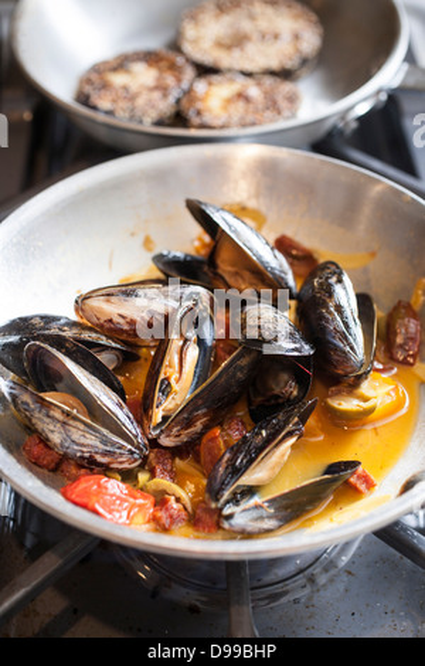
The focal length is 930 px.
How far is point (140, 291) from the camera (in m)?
0.415
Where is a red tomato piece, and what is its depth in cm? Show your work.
Position in the image: (111, 499)
Endpoints: (64, 486), (152, 510)
Span in pixels = √((152 − 64)² + (510 − 486)²) = 91 px
Real span ≈ 3.6 cm
Distance from the camera = focal length × real span ÷ span in pixels = 930 × 3.6 ÷ 91 = 36.8 cm
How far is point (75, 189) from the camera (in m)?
0.474
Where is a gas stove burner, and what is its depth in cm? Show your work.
Position in the image: (214, 577)
Endpoints: (135, 577), (350, 557)
Span in pixels = √((350 − 135)² + (577 − 557)²) = 216 px
Real span ≈ 9.2 cm
Distance from the camera = focal length × real span ÷ span in pixels = 930 × 9.2 ÷ 216 = 39.6 cm
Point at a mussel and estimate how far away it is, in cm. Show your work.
Position in the image: (179, 360)
Endpoints: (149, 437), (207, 291)
Span in pixels = √((207 − 149)² + (437 − 291)²) = 157 px
Real span ≈ 6.7 cm
Distance from the camera = focal length × real span ÷ span in pixels = 930 × 6.7 ÷ 157 = 39.7 cm
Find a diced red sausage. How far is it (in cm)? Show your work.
Position in the image: (211, 449)
Endpoints: (206, 475), (217, 425)
Span in pixels = √((217 − 206)² + (475 − 425)²) = 51 px
Real span ≈ 2.1 cm
Distance from the camera = focal length × real span ÷ span in pixels = 930 × 2.1 ÷ 51 = 38.3 cm
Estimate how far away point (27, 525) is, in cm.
41.1
